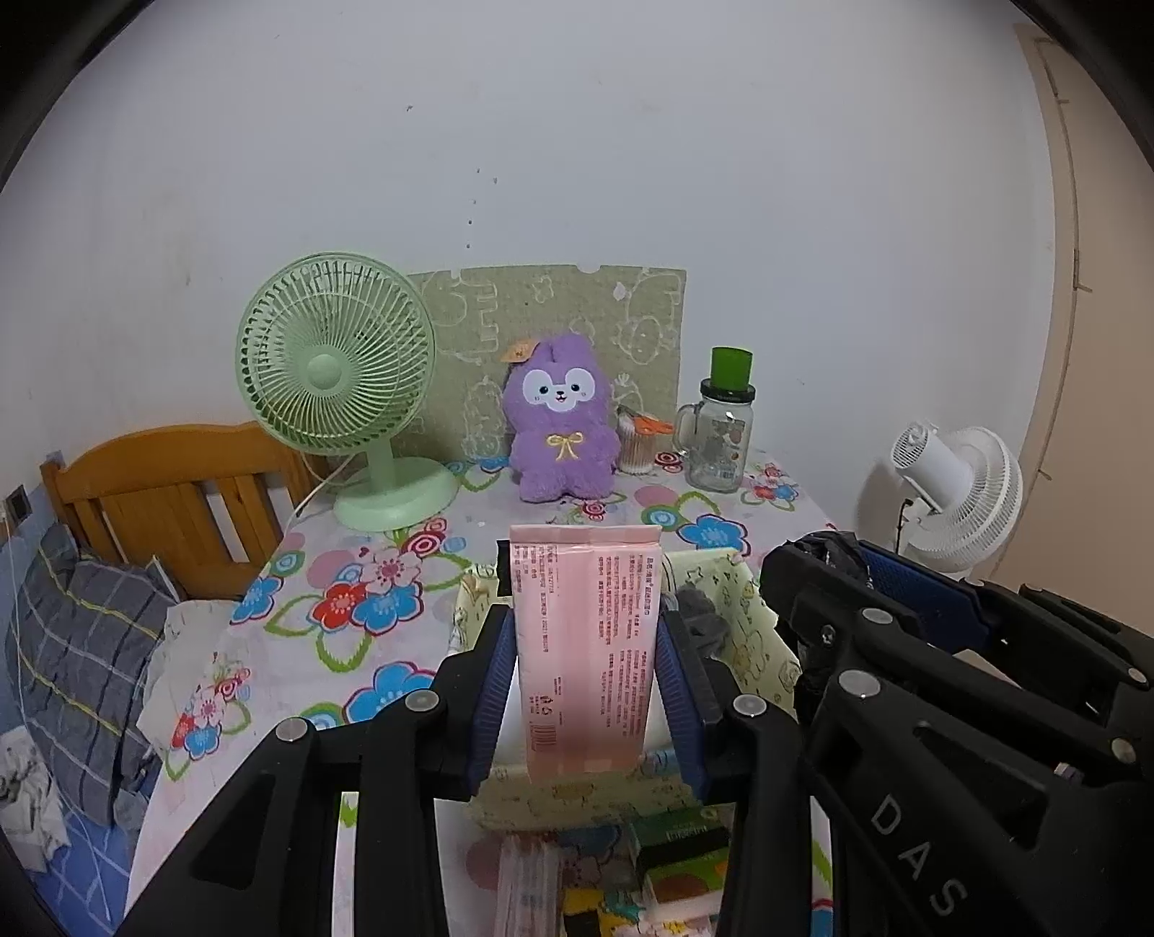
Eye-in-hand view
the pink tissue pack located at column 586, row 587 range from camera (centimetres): 11.0
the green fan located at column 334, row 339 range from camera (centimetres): 34.8
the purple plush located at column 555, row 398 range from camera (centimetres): 54.0
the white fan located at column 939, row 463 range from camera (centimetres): 57.4
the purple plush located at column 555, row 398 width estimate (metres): 0.122
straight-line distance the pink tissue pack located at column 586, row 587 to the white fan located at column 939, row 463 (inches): 30.3
